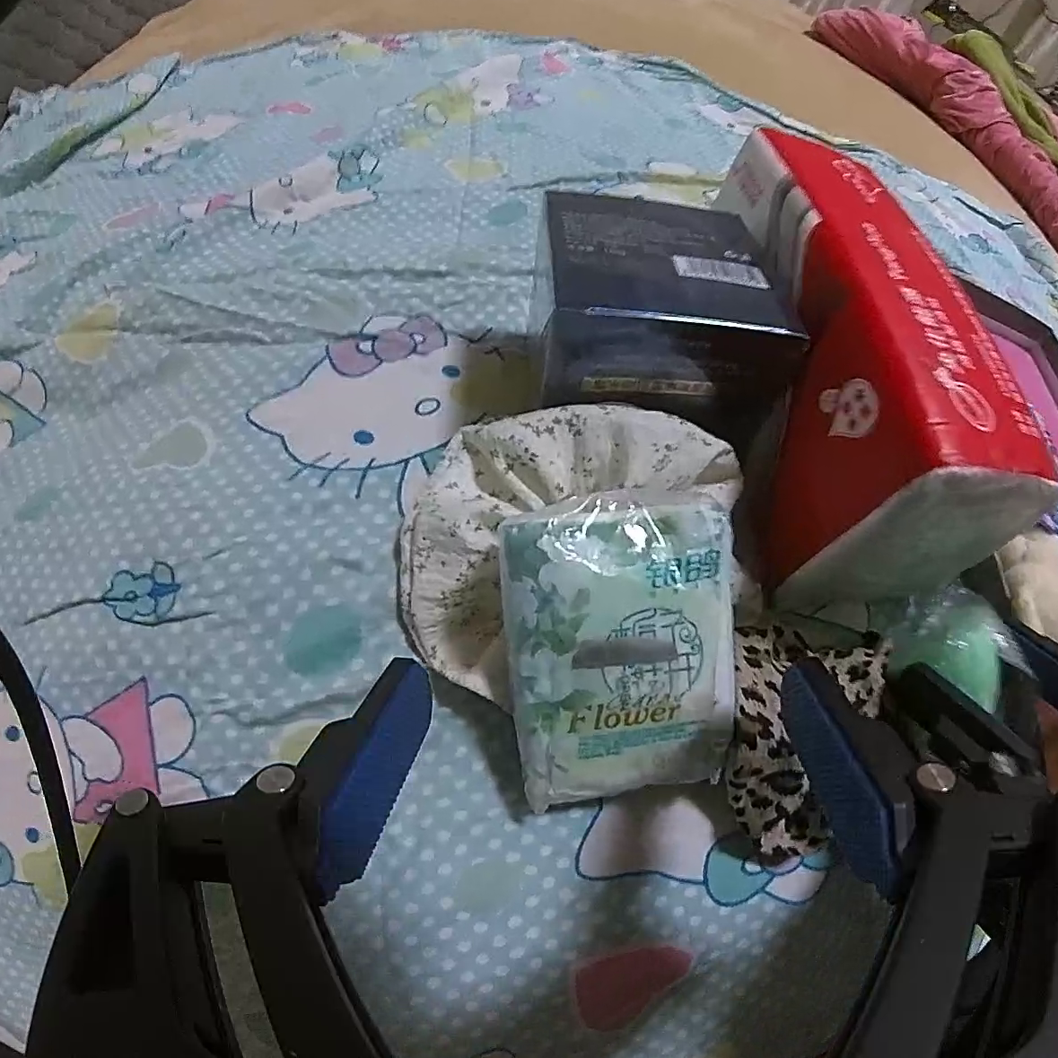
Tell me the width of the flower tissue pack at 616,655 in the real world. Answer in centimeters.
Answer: 5.3 cm
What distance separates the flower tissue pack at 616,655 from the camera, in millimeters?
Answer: 124 mm
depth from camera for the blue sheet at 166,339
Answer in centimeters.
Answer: 15.8 cm
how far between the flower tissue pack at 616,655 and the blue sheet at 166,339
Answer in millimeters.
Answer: 208 mm
